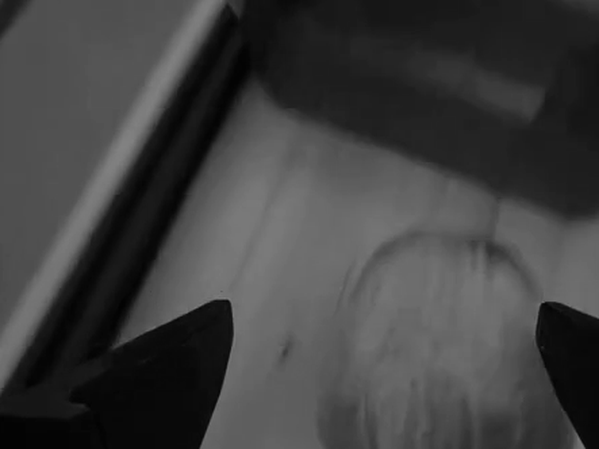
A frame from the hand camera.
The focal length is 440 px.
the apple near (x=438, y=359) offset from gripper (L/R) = 1.1 cm right.
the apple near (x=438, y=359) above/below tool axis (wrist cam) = 0.8 cm down.
